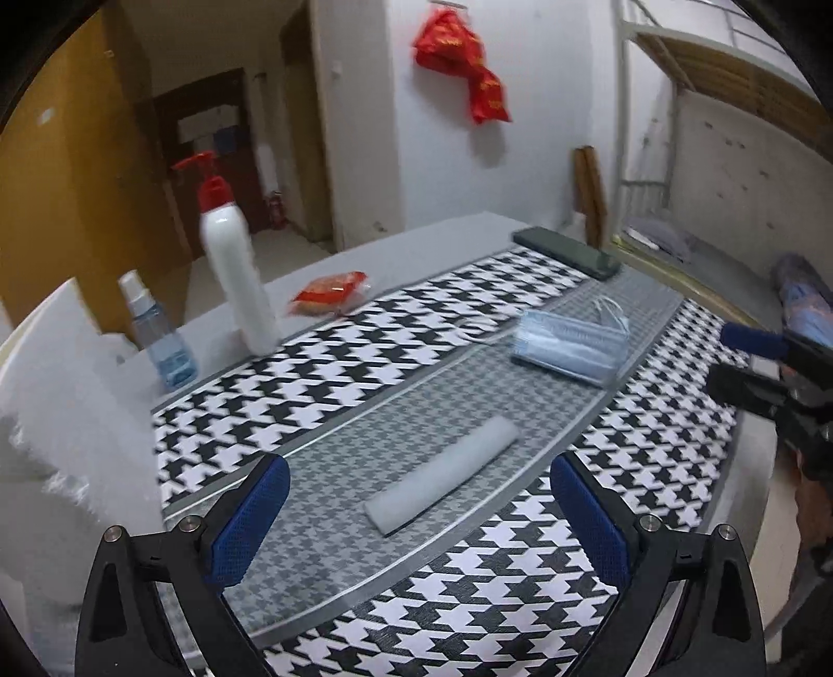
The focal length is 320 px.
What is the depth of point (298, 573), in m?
0.144
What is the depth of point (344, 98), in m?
1.188
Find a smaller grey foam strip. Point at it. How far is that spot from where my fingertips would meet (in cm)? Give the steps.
Where the fingertips would meet: pixel (418, 446), depth: about 13.1 cm
Smaller grey foam strip: pixel (443, 474), depth: about 18.1 cm
Forward = object depth - fingertip depth = 18.1 - 13.1 = 5.0 cm
Right of the fingertips: about 1.5 cm
Down from the fingertips: about 3.1 cm
Straight-line distance = sqrt(forward^2 + right^2 + down^2) = sqrt(5.0^2 + 1.5^2 + 3.1^2) = 6.1 cm
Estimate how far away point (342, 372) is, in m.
0.264
